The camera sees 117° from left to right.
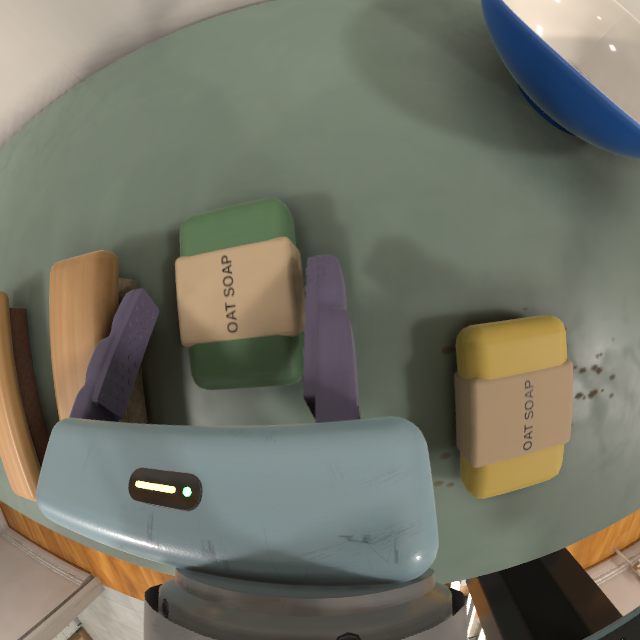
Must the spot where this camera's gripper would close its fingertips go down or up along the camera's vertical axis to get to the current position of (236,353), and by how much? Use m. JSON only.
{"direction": "down", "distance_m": 0.031}

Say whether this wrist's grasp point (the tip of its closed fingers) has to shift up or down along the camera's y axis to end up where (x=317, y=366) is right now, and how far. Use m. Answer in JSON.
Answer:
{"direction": "down", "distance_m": 0.030}

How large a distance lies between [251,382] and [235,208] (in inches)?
2.85

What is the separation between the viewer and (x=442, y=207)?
0.137 meters

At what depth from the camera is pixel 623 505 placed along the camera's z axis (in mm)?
118

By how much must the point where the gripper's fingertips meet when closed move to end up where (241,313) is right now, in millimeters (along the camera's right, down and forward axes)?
(-27, 15, 3)

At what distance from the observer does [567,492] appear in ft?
0.413

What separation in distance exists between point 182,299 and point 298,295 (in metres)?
0.050

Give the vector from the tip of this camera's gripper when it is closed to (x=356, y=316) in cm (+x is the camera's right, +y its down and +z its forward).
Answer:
(2.1, 1.6, 2.4)

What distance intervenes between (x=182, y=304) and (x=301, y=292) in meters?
0.051

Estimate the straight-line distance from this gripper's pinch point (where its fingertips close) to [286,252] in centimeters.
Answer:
1.3

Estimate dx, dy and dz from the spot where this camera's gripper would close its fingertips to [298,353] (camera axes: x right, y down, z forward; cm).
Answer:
(-0.4, 3.1, 0.5)

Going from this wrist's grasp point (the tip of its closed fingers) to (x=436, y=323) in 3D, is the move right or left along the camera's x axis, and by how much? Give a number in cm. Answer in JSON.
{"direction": "right", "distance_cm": 5.7}

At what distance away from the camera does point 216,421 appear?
0.493 feet

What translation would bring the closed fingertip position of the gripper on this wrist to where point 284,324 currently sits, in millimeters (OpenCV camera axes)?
(-10, 19, 1)

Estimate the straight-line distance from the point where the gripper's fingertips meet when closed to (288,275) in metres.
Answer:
0.008

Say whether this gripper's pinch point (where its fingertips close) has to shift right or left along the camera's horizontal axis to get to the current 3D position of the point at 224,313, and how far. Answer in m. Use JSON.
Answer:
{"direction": "left", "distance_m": 0.034}

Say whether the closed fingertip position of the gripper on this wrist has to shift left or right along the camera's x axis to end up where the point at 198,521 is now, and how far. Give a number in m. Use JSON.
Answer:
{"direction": "left", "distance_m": 0.019}

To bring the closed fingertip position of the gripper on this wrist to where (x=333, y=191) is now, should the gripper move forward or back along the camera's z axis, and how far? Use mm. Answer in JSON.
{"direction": "forward", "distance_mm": 26}

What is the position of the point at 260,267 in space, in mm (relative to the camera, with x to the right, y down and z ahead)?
(-23, -21, 120)
